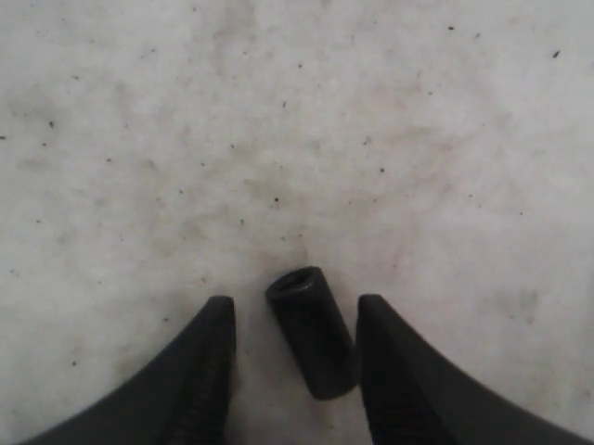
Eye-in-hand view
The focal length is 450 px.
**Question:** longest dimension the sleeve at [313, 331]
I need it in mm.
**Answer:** 37 millimetres

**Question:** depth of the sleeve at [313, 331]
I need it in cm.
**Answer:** 12.6 centimetres

